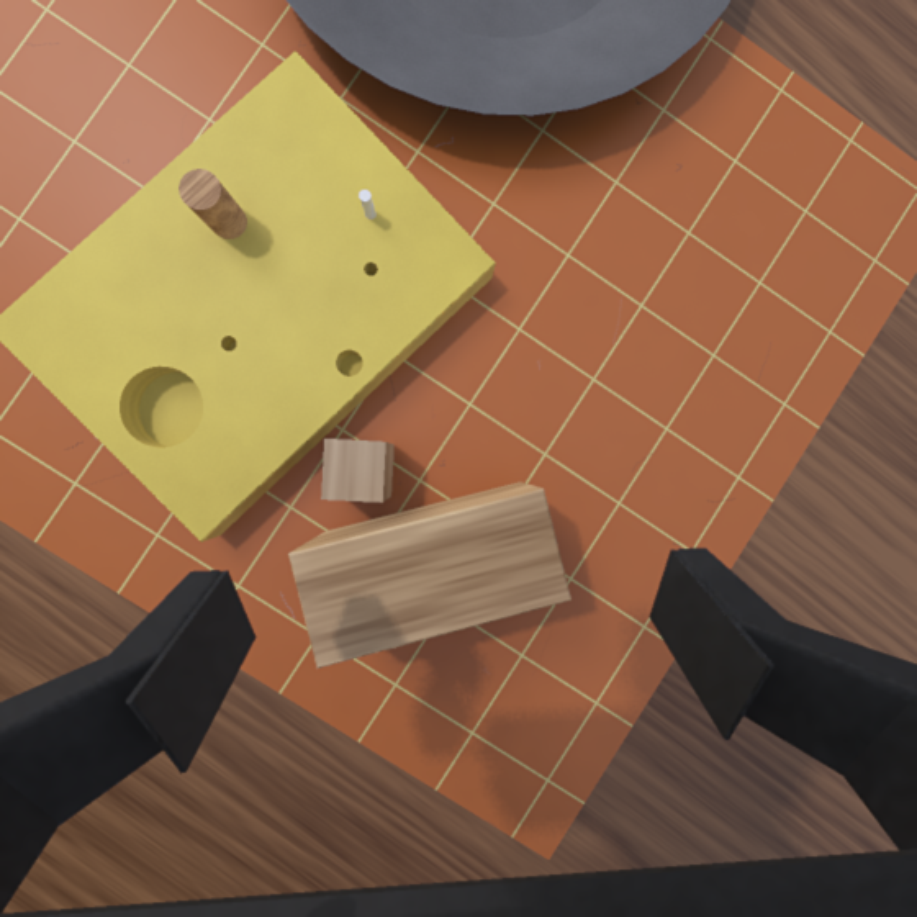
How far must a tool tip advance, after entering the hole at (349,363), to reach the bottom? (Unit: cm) 0.7
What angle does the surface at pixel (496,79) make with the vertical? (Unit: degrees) 74
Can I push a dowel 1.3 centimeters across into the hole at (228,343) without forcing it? nope
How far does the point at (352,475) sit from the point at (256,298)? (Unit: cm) 8.5
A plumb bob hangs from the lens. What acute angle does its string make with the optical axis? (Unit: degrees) 2
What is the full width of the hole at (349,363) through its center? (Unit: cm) 1.1
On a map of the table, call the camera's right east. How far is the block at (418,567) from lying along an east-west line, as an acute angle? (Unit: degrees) 14
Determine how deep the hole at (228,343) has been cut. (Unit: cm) 0.6
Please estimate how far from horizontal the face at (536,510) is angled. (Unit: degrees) 0
